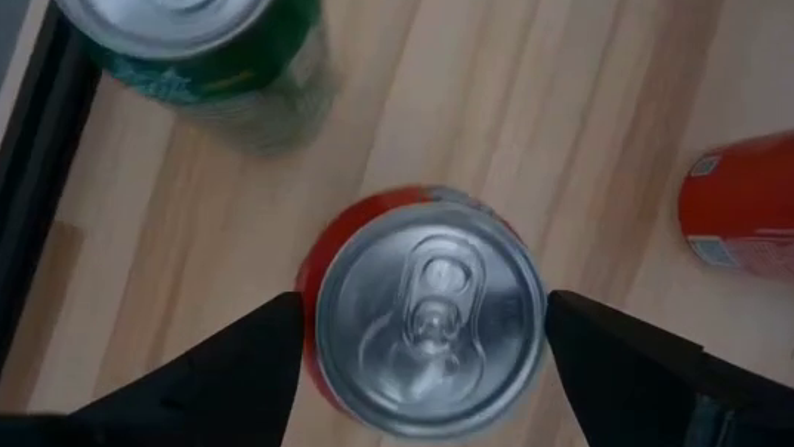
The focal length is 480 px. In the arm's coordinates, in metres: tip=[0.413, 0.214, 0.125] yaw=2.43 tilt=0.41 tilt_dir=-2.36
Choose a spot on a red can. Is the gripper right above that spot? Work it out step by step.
Red can: pixel (428, 403)
Where the gripper would land: (421, 315)
Error right in the picture ≈ 0.001 m
Error up in the picture ≈ -0.019 m
Picture right, in the arm's axes = (cos(yaw), sin(yaw)) = (cos(2.43), sin(2.43)) = (-0.757, 0.653)
Picture up, in the arm's axes = (-sin(yaw), cos(yaw)) = (-0.653, -0.757)
Move = error right * picture right + error up * picture up = 0.001 * (-0.757, 0.653) + (-0.019) * (-0.653, -0.757) = (0.012, 0.015) m
Goal = tip + move = (0.413, 0.214) + (0.012, 0.015) = (0.425, 0.229) m
Length of the move = sqrt(0.012^2 + 0.015^2) = 0.019 m
Lined up (within 0.02 m)? 0.019 < 0.02, so yes
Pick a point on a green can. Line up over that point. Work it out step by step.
Green can: pixel (197, 19)
Where the gripper would land: (421, 315)
Error right in the picture ≈ -0.050 m
Error up in the picture ≈ 0.064 m
Picture right, in the arm's axes = (cos(yaw), sin(yaw)) = (cos(2.43), sin(2.43)) = (-0.757, 0.653)
Picture up, in the arm's axes = (-sin(yaw), cos(yaw)) = (-0.653, -0.757)
Move = error right * picture right + error up * picture up = -0.050 * (-0.757, 0.653) + 0.064 * (-0.653, -0.757) = (-0.004, -0.081) m
Goal = tip + move = (0.413, 0.214) + (-0.004, -0.081) = (0.409, 0.133) m
Length of the move = sqrt((-0.004)^2 + (-0.081)^2) = 0.081 m
Lined up to begin with (within 0.02 m)? 0.081 >= 0.02, so no
